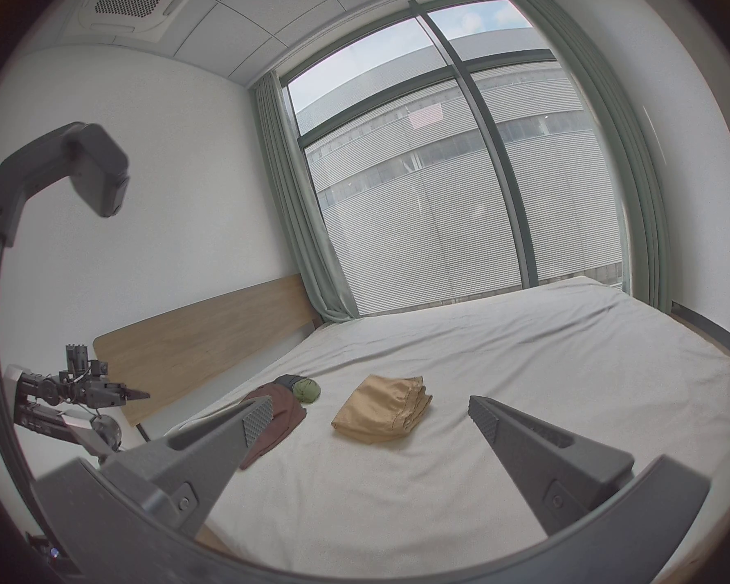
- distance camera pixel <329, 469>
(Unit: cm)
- 40.8 cm
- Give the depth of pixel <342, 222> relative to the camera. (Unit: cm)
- 167.5 cm
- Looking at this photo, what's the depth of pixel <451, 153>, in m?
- 1.245 m
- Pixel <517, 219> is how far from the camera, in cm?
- 110.2 cm
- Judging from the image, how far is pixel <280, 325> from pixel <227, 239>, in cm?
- 67.9 cm
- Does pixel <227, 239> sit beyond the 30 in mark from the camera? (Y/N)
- Y
